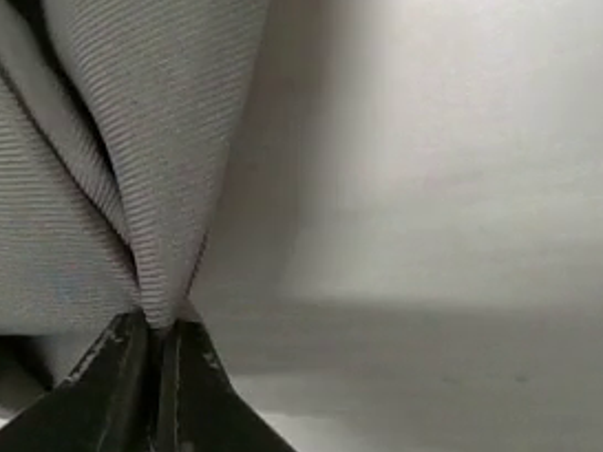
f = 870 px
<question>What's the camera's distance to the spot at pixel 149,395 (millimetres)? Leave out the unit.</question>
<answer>125</answer>
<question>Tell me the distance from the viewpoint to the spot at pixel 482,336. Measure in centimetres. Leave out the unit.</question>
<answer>15.7</answer>
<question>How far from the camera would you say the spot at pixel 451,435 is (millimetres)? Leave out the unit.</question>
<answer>168</answer>
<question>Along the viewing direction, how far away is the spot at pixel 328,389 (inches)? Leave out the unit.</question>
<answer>7.0</answer>
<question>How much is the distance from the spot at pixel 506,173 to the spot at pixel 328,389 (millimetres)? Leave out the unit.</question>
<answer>60</answer>
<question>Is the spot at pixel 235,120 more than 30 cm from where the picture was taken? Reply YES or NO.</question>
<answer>NO.</answer>
